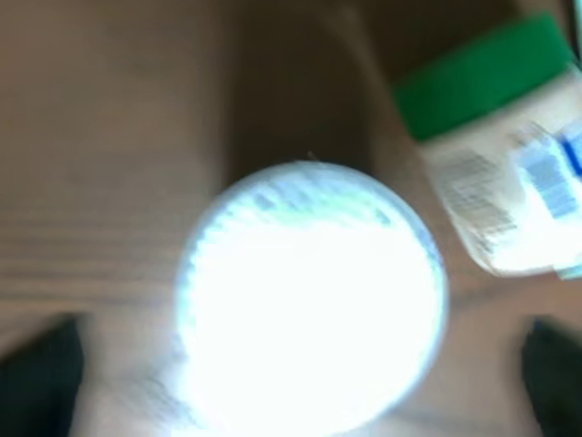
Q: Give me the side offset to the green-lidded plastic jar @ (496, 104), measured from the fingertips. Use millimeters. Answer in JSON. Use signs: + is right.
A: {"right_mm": 66}
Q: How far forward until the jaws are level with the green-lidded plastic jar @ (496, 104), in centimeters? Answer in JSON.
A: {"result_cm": 8.6}
